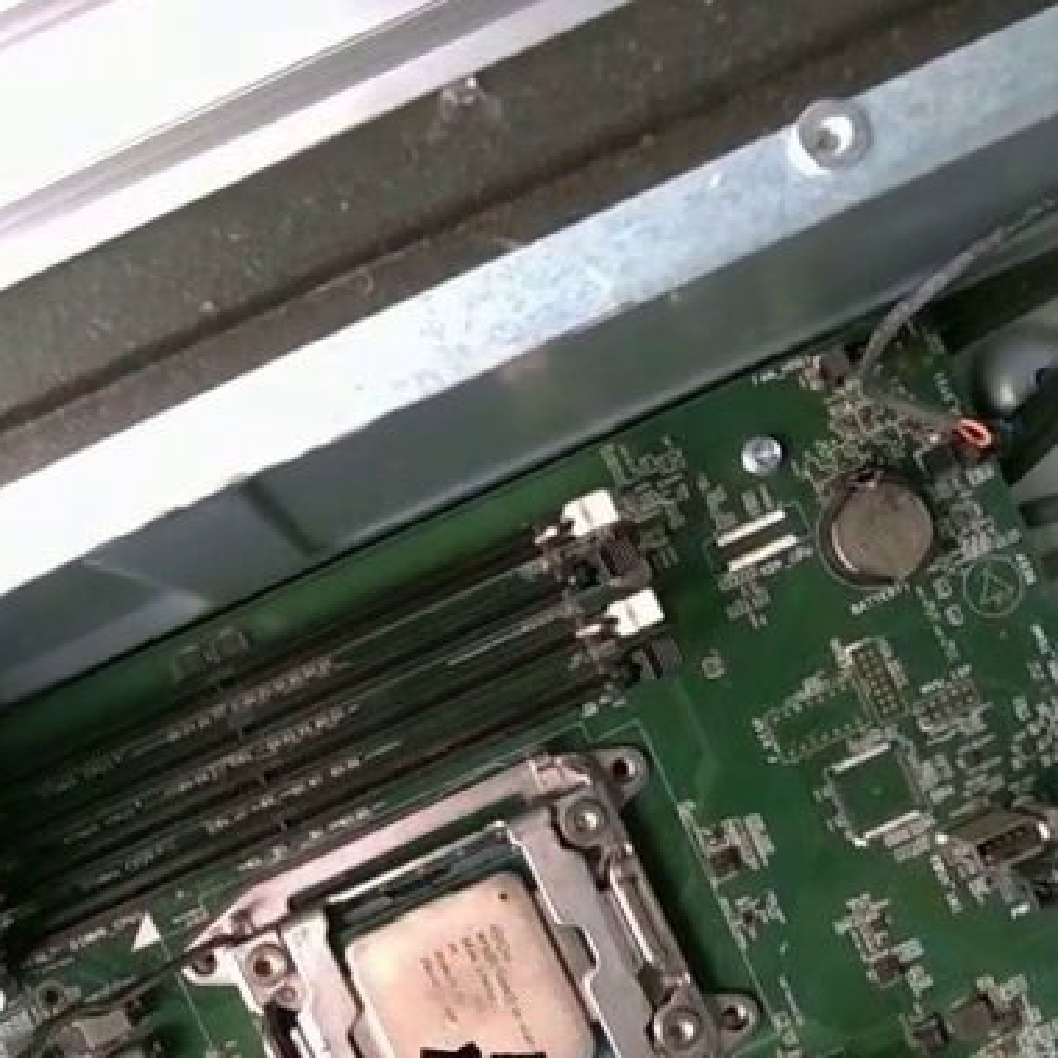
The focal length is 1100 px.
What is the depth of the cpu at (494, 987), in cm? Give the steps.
Real size ≈ 3.9 cm
Edges: (378, 1035), (558, 961)
Apparent size = √((558 − 378)² + (1035 − 961)²) = 195 px
Depth = focal length × real size ÷ apparent size = 1100 × 3.9 ÷ 195 = 22.0 cm
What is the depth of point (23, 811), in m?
0.224
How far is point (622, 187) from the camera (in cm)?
7.5
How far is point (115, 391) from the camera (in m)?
0.076
